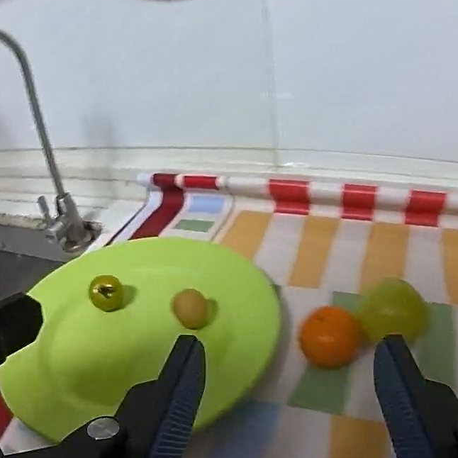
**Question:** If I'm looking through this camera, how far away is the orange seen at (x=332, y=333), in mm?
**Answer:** 273 mm.

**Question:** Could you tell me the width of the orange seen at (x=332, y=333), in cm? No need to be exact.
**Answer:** 4 cm.

